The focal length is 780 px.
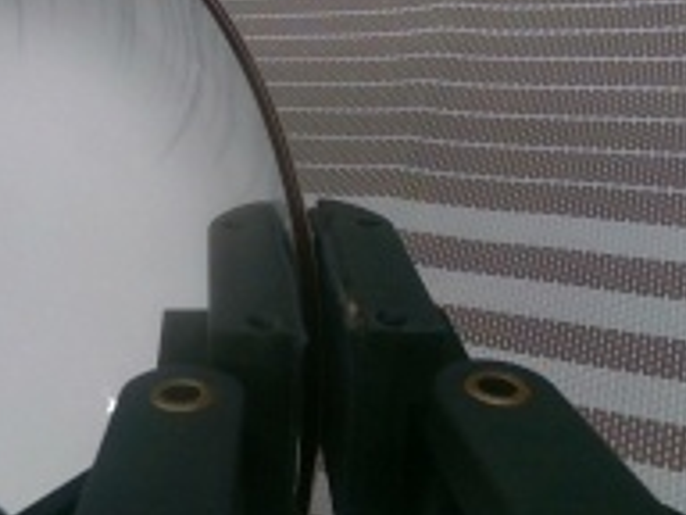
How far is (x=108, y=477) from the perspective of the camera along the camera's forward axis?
0.059 metres

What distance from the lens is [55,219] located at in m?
0.160

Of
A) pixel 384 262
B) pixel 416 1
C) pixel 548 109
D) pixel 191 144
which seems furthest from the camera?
pixel 416 1

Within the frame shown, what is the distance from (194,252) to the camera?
14.2 centimetres

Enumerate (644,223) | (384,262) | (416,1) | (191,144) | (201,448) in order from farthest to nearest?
(416,1)
(644,223)
(191,144)
(384,262)
(201,448)

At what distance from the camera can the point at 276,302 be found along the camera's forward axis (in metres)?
0.082

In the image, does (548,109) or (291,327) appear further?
(548,109)

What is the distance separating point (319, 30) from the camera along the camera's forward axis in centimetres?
31.8

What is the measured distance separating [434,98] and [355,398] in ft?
0.719

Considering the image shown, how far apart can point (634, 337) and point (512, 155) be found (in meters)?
0.071

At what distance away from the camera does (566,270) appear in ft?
0.774

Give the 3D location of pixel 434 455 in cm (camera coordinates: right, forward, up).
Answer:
(0.8, 7.4, -1.8)

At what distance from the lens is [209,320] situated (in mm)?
79

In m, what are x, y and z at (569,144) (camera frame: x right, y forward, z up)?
(0.070, 0.258, 0.036)

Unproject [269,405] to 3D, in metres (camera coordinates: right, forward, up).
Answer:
(-0.007, 0.077, -0.014)

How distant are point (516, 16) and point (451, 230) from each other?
0.309 feet

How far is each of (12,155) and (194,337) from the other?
10.3 centimetres

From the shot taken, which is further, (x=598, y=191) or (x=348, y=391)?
(x=598, y=191)

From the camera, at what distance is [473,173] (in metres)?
0.262

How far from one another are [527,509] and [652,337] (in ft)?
0.574

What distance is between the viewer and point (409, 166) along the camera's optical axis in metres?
0.270

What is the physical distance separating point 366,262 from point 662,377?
0.490ft

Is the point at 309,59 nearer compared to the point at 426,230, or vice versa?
the point at 426,230
